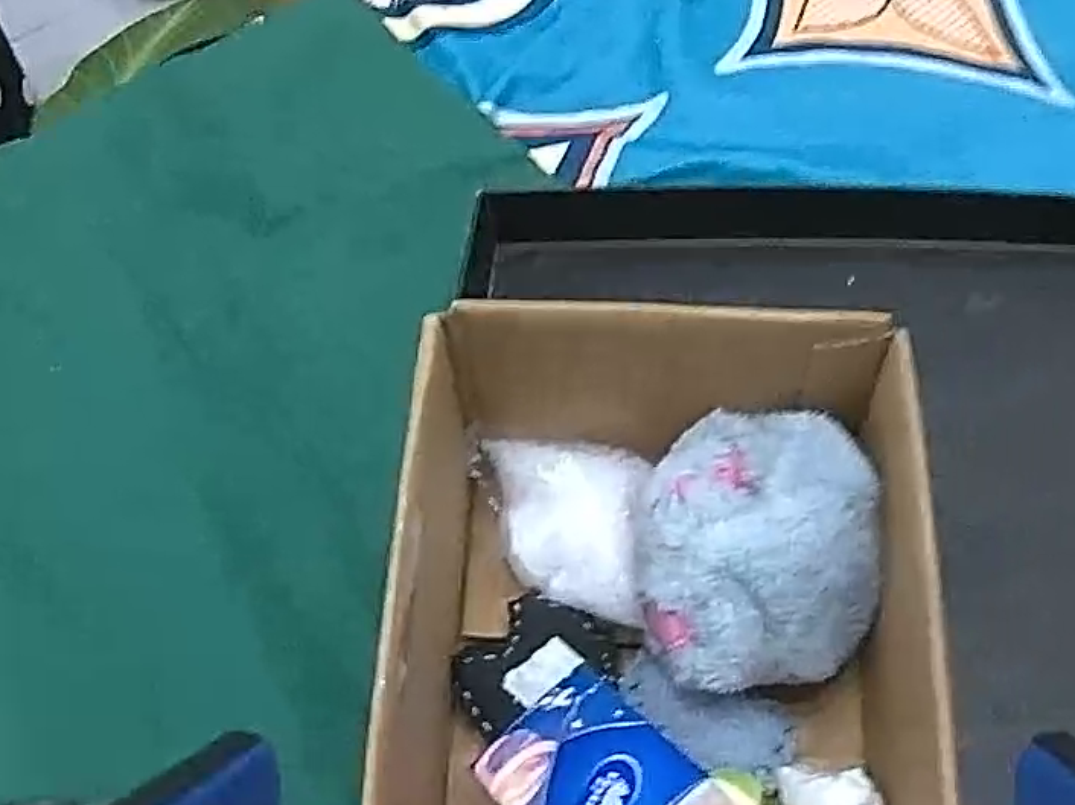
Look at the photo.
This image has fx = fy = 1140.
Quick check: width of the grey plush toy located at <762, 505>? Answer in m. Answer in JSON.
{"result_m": 0.074}
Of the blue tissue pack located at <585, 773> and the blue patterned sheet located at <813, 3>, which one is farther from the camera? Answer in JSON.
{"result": "blue patterned sheet"}
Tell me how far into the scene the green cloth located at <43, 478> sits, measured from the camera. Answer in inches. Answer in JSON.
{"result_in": 17.2}
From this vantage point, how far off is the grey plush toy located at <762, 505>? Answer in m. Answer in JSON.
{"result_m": 0.338}
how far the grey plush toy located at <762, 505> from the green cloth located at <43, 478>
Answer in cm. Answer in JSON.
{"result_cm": 30.9}
